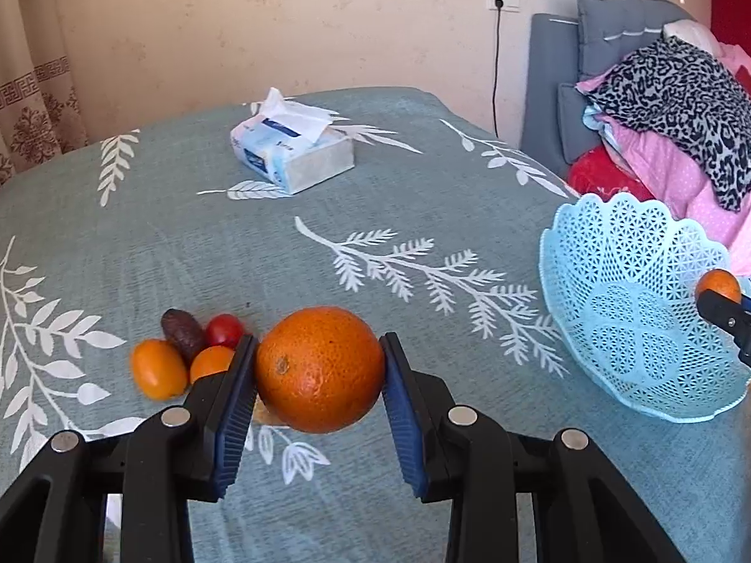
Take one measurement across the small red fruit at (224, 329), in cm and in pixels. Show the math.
True size ≈ 2.6 cm
Edges: (206, 328), (245, 332)
Apparent size = √((245 - 206)² + (332 - 328)²) = 39 px
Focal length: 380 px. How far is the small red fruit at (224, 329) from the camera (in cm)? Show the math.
Distance = focal length · true size / apparent size = 380 · 2.6 / 39 = 25.3 cm
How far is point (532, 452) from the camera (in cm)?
6.3
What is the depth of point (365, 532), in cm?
15.5
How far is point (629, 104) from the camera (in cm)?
99.9
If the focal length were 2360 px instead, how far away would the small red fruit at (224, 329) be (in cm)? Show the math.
Distance = focal length · true size / apparent size = 2360 · 2.6 / 39 = 157.3 cm
